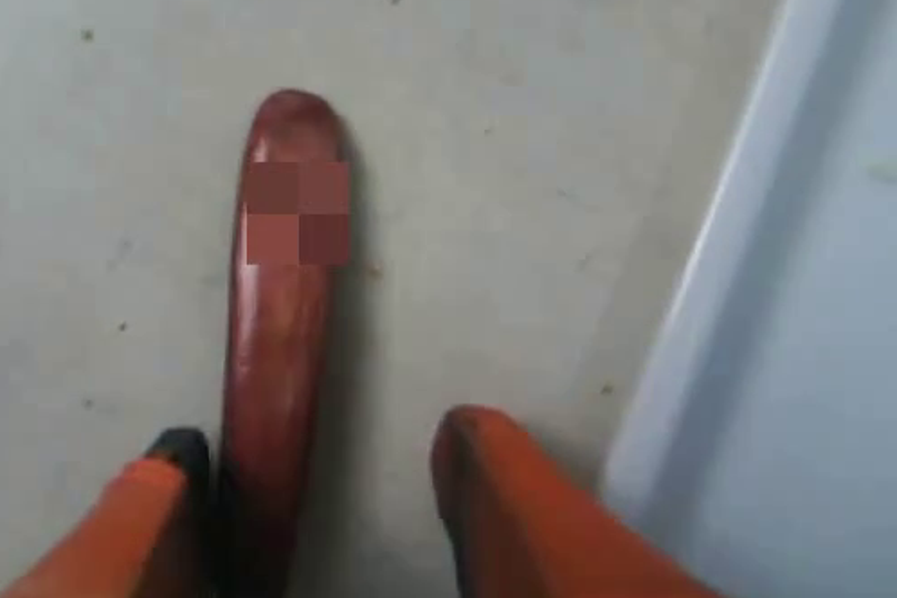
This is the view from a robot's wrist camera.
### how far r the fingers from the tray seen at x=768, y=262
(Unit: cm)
6.6 cm.

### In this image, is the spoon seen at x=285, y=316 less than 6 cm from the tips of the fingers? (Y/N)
Y.

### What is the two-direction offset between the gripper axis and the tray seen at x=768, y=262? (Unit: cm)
Right by 5.8 cm, then up by 3.0 cm.

